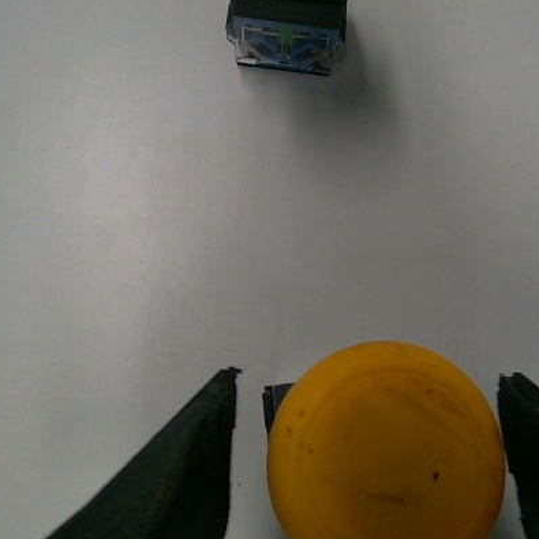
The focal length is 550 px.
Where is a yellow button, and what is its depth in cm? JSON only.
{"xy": [385, 464], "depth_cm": 8.1}
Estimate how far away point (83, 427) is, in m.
0.151
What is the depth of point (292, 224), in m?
0.170
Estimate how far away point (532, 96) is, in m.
0.189
